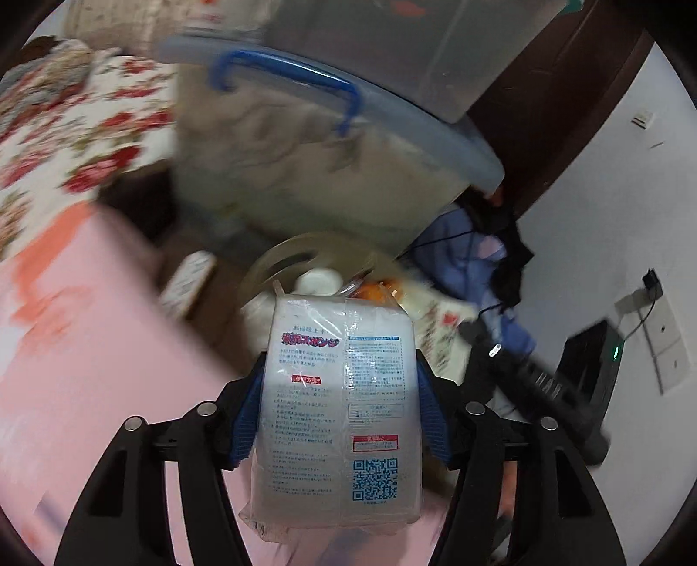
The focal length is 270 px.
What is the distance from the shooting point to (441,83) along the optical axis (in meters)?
0.225

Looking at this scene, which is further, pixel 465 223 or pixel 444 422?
pixel 465 223

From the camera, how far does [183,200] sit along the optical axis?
1.261 ft

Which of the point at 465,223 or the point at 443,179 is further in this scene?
the point at 465,223

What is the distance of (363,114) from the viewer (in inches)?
7.62

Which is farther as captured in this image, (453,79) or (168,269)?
(168,269)

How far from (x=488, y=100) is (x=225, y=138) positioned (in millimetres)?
1037

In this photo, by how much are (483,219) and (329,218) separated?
18.20 inches

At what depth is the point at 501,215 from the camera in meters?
0.681

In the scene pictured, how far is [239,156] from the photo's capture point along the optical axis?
11.17 inches

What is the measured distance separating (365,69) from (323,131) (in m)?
0.110

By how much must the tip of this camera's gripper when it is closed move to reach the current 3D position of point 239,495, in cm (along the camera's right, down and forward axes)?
(-6.9, 10.3, 0.4)

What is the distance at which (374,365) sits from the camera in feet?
0.328

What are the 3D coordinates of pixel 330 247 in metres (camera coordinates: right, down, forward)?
(-0.013, -0.057, 0.330)

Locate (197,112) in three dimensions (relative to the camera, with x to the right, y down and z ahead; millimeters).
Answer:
(-180, -228, 243)

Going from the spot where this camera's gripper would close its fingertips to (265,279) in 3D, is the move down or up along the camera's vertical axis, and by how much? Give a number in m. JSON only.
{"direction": "up", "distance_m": 0.049}

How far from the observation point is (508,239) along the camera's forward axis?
665mm

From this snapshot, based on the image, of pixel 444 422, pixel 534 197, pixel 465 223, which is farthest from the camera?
pixel 534 197

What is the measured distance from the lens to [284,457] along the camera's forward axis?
0.081 meters

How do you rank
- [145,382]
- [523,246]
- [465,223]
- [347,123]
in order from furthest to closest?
[523,246], [465,223], [347,123], [145,382]

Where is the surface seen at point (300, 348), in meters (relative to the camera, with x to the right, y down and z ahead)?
(-0.016, 0.021, 0.099)

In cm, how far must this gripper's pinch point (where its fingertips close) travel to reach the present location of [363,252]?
22.5

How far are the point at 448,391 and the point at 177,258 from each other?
1.682 feet

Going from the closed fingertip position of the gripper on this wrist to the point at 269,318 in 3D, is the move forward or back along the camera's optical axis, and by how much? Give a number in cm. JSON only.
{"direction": "forward", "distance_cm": 8.7}

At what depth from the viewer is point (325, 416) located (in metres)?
0.089

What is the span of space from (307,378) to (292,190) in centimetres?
26.5

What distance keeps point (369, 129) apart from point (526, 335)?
0.724 meters
